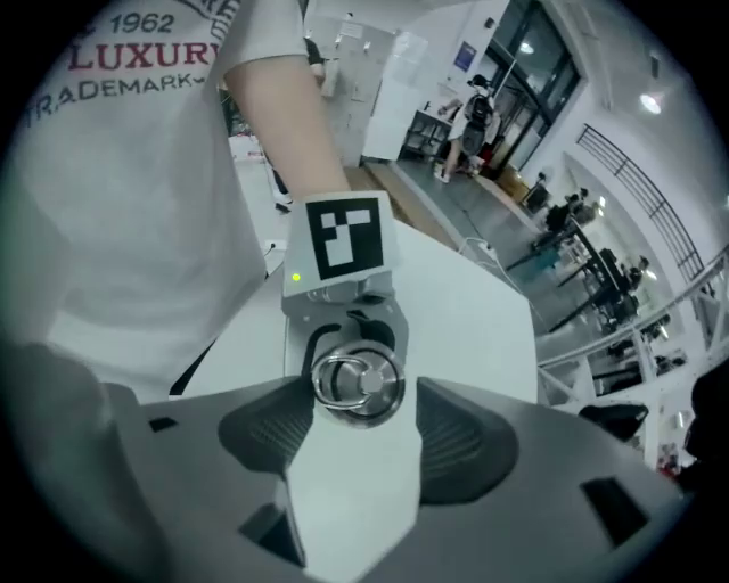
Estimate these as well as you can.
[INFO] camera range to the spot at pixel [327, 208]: 10.1 centimetres
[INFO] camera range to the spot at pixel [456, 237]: 146.3 centimetres
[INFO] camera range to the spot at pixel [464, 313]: 32.3 centimetres
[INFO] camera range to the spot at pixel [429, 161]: 244.3 centimetres
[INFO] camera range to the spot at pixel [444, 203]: 171.2 centimetres
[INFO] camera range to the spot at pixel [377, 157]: 200.7 centimetres
